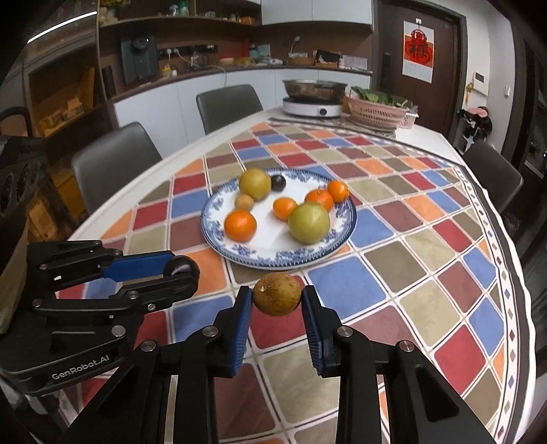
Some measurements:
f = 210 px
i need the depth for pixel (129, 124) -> 639 millimeters
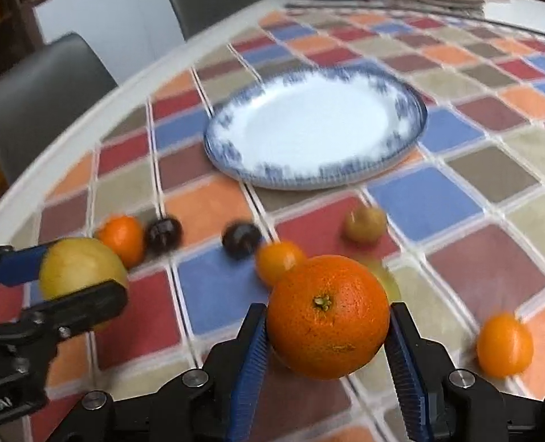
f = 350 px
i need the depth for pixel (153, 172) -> 335 millimeters
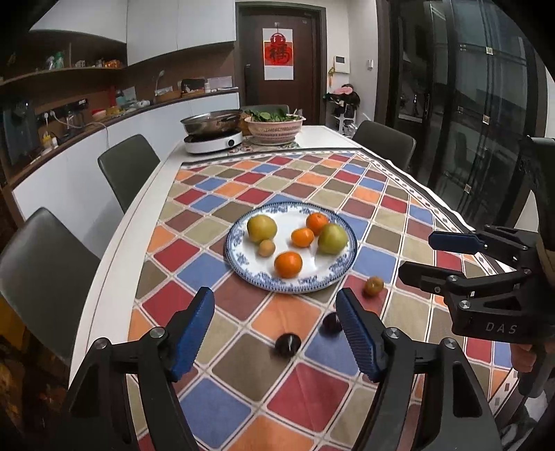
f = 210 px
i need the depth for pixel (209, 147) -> 726 millimeters
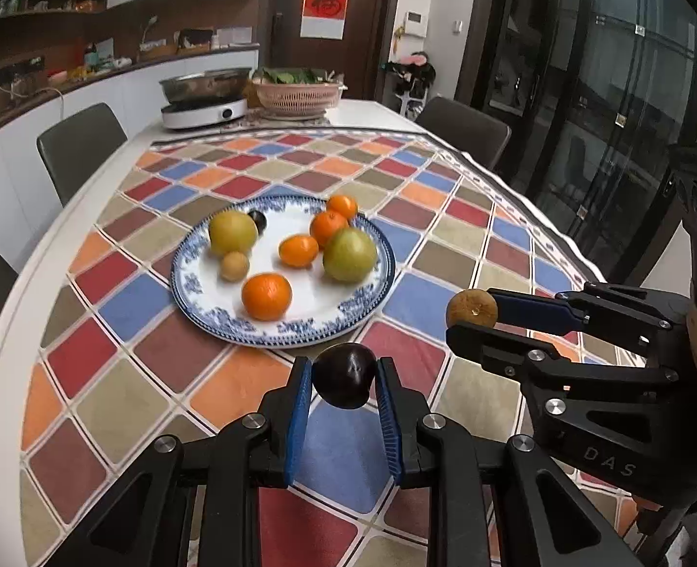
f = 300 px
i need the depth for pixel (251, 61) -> 1381 millimeters
